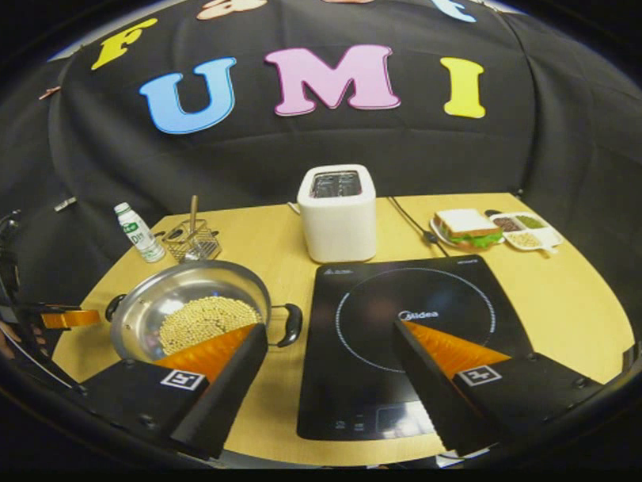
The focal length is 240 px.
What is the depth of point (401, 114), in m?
0.581
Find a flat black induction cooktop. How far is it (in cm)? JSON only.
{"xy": [366, 338], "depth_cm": 25.0}
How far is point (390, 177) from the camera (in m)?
0.732
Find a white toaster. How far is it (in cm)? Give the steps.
Location: (337, 211)
Endpoints: (299, 213), (376, 213)
Size in the image = 376 − 299 = 77 px
Physical size ≈ 11.8 cm
Depth = focal length × physical size / size in the image = 240 × 11.8 / 77 = 36.8 cm
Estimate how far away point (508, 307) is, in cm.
23.6
